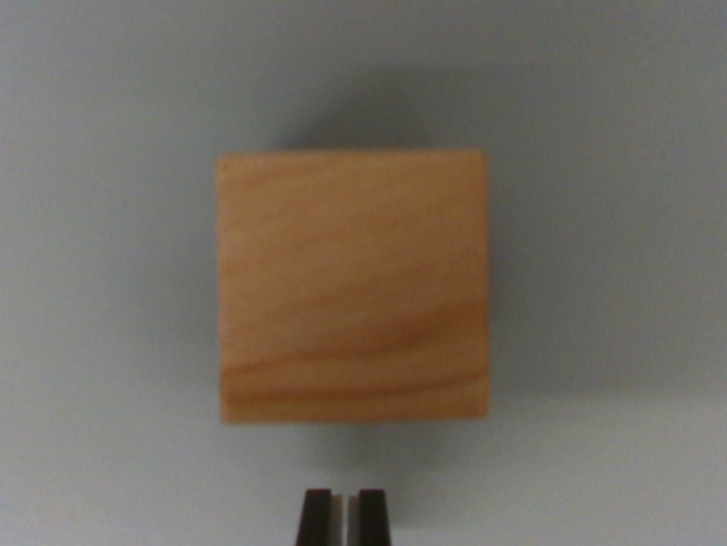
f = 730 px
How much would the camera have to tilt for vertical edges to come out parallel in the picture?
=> 85°
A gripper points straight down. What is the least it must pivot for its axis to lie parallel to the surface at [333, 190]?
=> 88°
